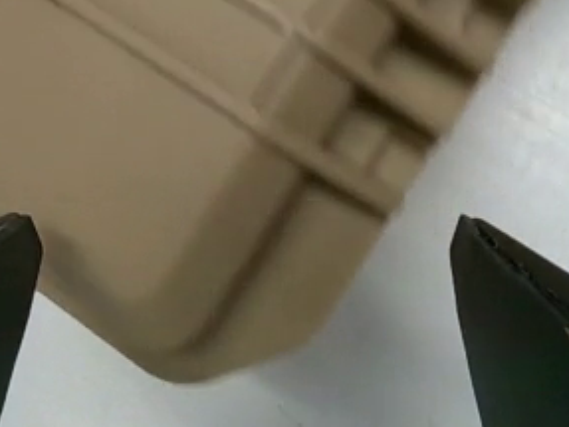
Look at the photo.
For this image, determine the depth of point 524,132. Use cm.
34.7
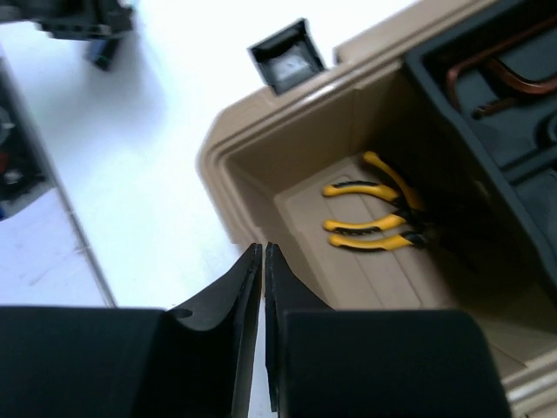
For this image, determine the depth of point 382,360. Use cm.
3.1
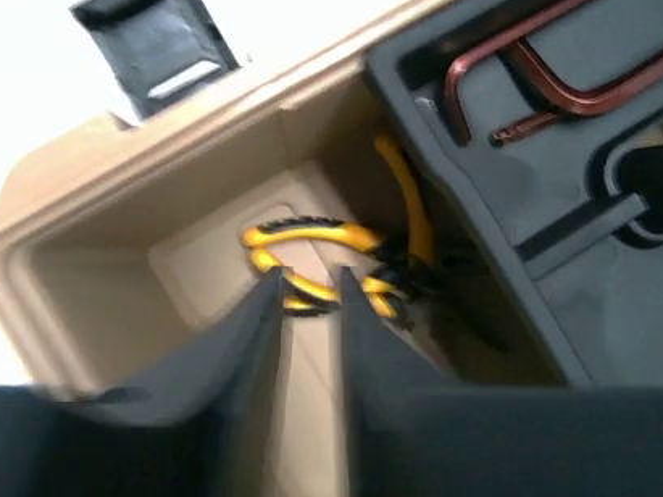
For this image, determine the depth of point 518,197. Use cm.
26.6
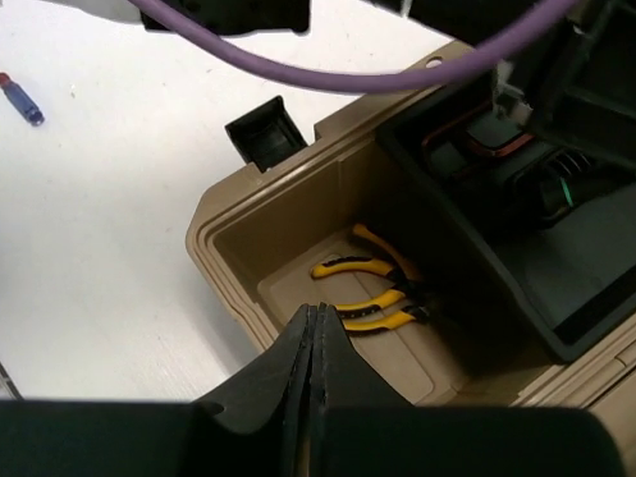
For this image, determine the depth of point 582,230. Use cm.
37.7
